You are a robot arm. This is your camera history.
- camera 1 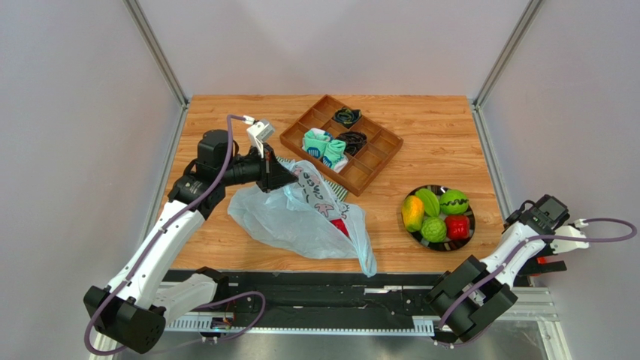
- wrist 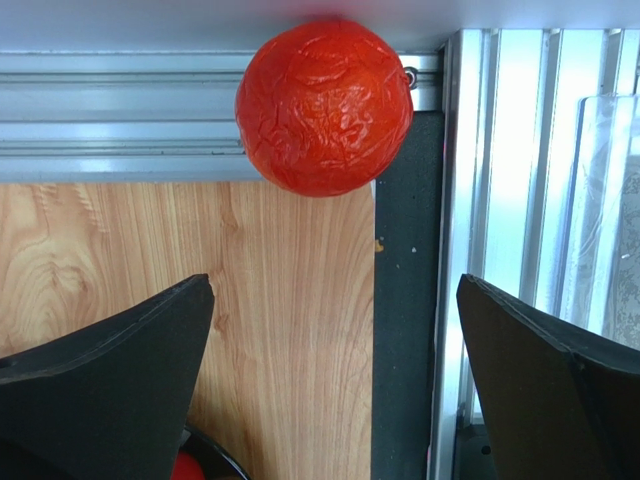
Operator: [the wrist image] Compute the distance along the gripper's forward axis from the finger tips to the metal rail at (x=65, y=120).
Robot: 118 mm.
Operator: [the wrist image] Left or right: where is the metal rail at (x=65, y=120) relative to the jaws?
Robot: Left.
